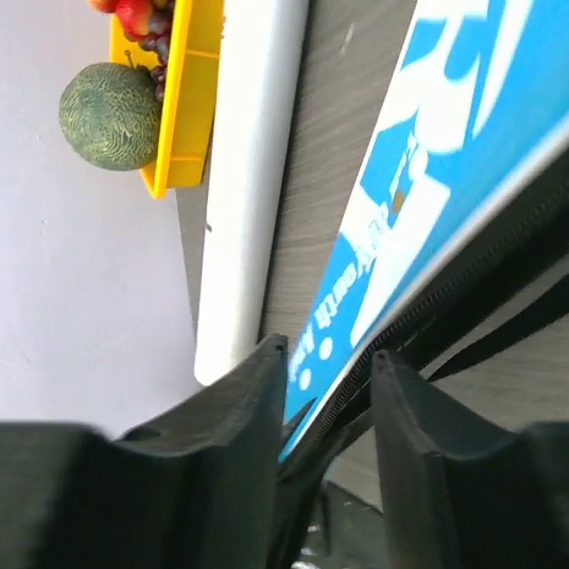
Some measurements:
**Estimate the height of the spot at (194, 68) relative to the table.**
3.7 centimetres

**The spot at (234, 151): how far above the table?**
5.5 centimetres

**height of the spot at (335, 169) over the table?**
0.0 centimetres

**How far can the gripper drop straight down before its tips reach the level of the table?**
15.3 centimetres

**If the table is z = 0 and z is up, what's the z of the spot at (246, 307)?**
2.7 centimetres

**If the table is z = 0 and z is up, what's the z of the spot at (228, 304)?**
4.6 centimetres

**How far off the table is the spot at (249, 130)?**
4.7 centimetres

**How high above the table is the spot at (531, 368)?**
0.0 centimetres

